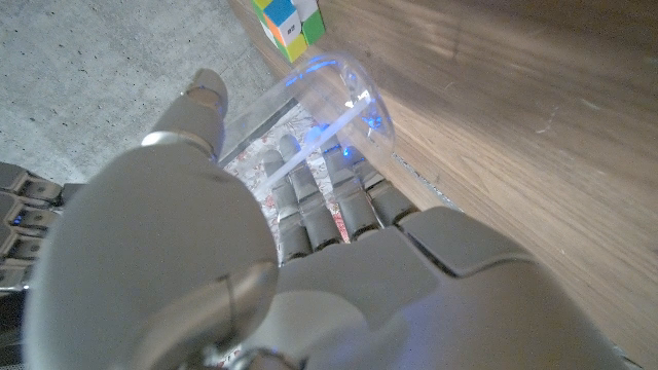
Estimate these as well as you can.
The distance from the camera to the cube at x=290, y=21 is 22cm.
Comparing the surface at x=48, y=21 and the surface at x=545, y=23, the smaller distance from the camera belongs to the surface at x=545, y=23.
The straight-line distance between the surface at x=48, y=21 and the surface at x=79, y=115 is 21cm.
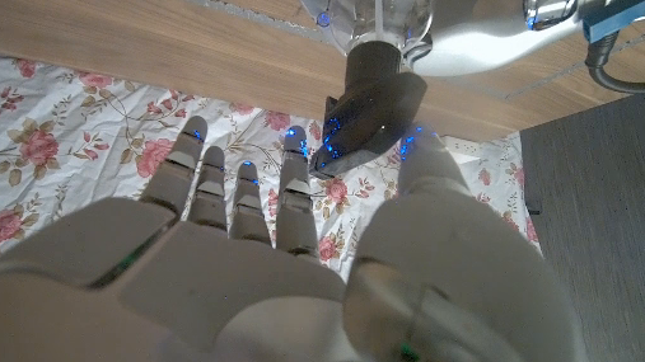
The distance from the camera to the surface at x=19, y=139 is 44cm.
Comparing the surface at x=237, y=64 and the surface at x=289, y=90, the smaller distance from the camera belongs to the surface at x=237, y=64.
The straight-line distance between the surface at x=631, y=328 and the surface at x=473, y=151 is 131cm.
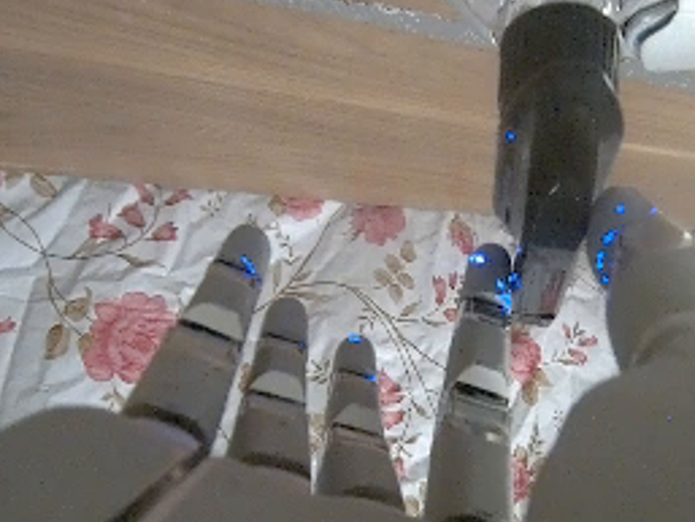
The distance from the camera to the surface at x=639, y=147 is 59cm.
Comparing the surface at x=406, y=488 and the surface at x=63, y=87, the smaller distance from the camera belongs to the surface at x=63, y=87.
The straight-line distance between the surface at x=406, y=488 and the surface at x=466, y=98 is 34cm.
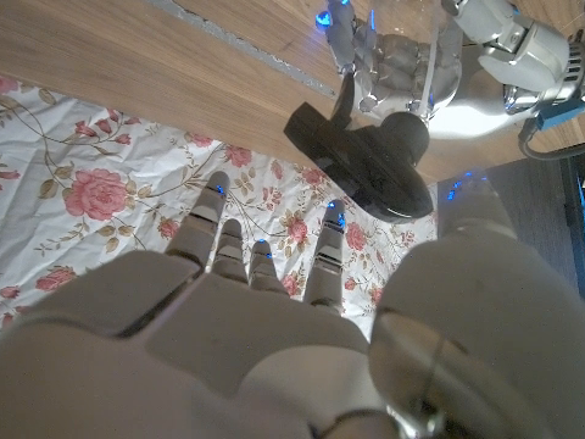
The distance from the camera to the black sprayer at x=372, y=155 is 15cm.
Comparing the surface at x=78, y=31 and the surface at x=176, y=145, the smaller distance from the camera belongs to the surface at x=78, y=31.
The straight-line distance between the surface at x=279, y=264 and the black sprayer at x=372, y=155 is 50cm.
